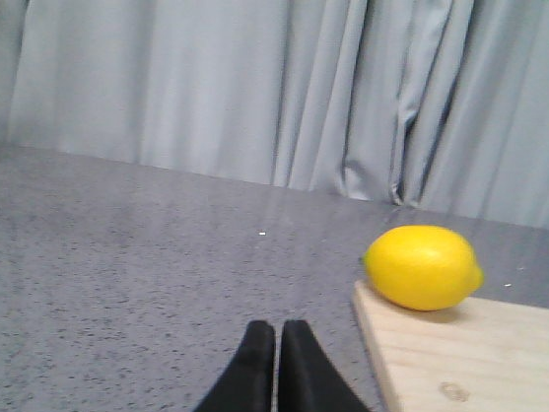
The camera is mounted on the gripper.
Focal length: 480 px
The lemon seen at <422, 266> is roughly 3.3 in across.
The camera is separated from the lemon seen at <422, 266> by 14.2 in.
